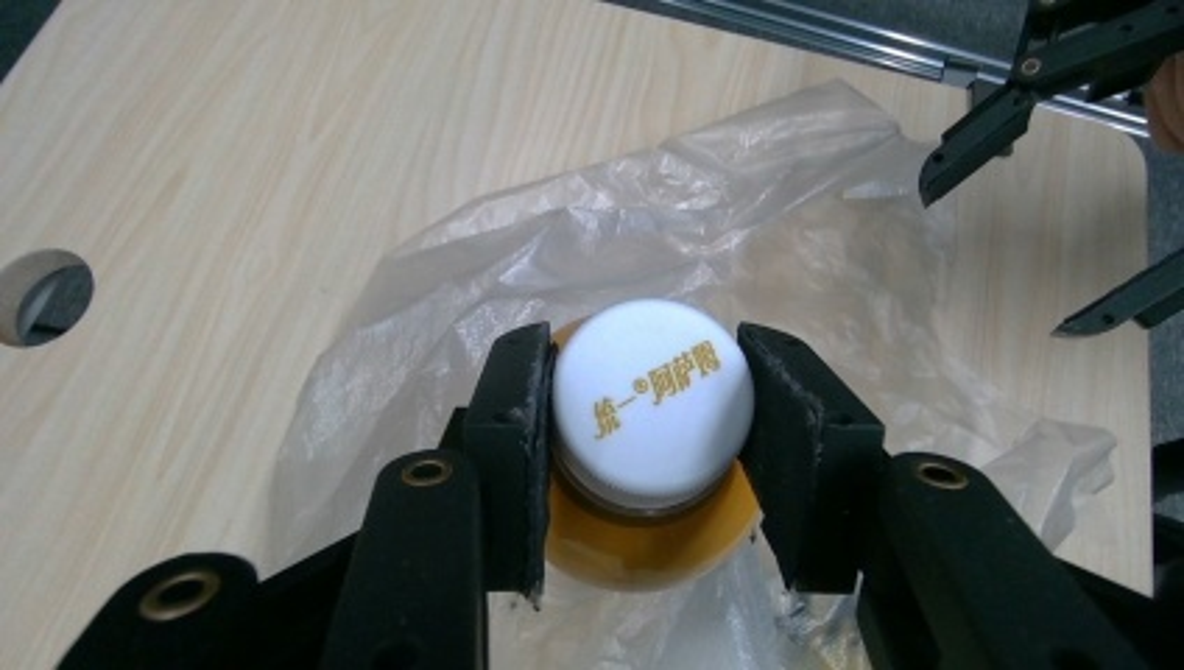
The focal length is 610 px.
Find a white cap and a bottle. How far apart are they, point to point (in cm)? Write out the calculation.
White cap: at (652, 397), depth: about 9.1 cm
Bottle: at (654, 509), depth: about 9.7 cm
Gap in the image plane: about 1.8 cm
Depth gap = 9.7 - 9.1 = 0.6 cm
Distance = sqrt(gap in the image plane^2 + depth gap^2) = sqrt(1.8^2 + 0.6^2) = 1.9 cm
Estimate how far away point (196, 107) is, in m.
0.319
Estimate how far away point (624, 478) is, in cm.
8.8
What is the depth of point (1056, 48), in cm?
18.7
